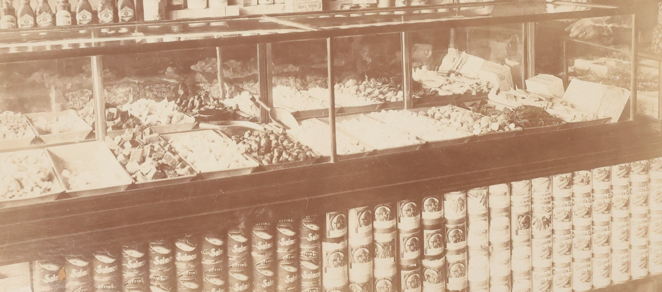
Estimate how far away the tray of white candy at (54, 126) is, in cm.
237.9
